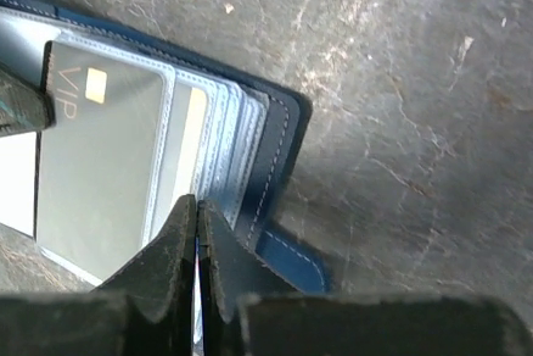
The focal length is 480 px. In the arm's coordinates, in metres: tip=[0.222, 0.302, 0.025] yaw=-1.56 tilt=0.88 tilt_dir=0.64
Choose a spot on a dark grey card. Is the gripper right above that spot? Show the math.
Dark grey card: at (100, 149)
Going straight down, the gripper lands at: (221, 194)
Gap right in the image ≈ -0.044 m
Gap up in the image ≈ 0.013 m
Image right, in the arm's axes = (cos(yaw), sin(yaw)) = (cos(-1.56), sin(-1.56)) = (0.011, -1.000)
Image up, in the arm's axes = (-sin(yaw), cos(yaw)) = (1.000, 0.011)
Move = gap right × image right + gap up × image up = -0.044 × (0.011, -1.000) + 0.013 × (1.000, 0.011) = (0.013, 0.044) m
Target = tip + move = (0.222, 0.302) + (0.013, 0.044) = (0.235, 0.346) m
Distance to move = √(0.013² + 0.044²) = 0.046 m
Lined up (within 0.02 m)? 0.046 ≥ 0.02, so no
